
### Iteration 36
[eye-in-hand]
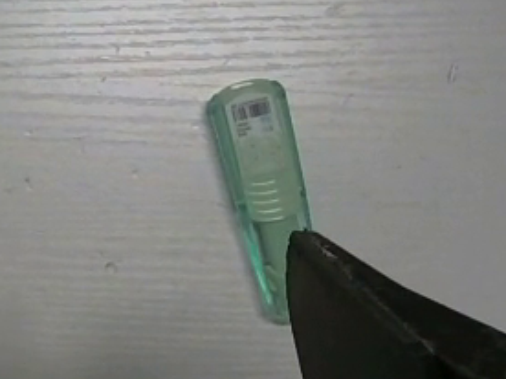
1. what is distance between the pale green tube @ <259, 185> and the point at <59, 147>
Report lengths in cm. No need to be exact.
7 centimeters.
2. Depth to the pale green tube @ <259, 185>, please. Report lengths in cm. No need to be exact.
25 centimeters.
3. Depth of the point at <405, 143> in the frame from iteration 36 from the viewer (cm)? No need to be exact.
28 centimeters.

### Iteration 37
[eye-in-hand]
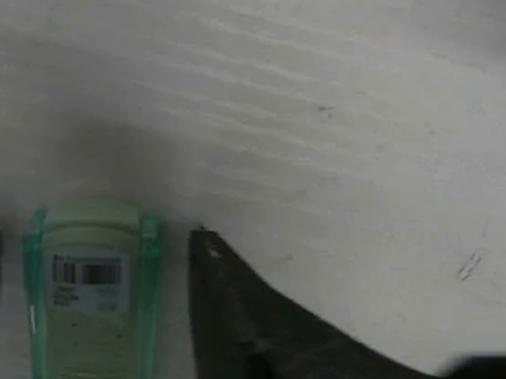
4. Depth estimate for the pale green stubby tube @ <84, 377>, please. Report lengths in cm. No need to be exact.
14 centimeters.
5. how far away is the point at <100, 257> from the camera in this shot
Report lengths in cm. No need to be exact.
13 centimeters.
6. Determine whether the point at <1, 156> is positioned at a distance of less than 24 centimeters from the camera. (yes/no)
Yes.
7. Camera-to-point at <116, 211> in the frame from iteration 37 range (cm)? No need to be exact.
14 centimeters.
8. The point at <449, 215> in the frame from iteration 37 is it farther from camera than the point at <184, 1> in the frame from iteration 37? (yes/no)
Yes.
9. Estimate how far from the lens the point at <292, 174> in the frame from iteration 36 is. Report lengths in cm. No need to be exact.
25 centimeters.
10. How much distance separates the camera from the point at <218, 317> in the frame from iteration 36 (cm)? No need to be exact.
26 centimeters.
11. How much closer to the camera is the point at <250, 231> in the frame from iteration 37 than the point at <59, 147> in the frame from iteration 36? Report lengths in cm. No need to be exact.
10 centimeters.
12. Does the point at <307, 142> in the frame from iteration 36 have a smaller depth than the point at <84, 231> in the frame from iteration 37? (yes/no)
No.
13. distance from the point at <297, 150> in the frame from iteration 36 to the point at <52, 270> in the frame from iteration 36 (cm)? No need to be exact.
10 centimeters.
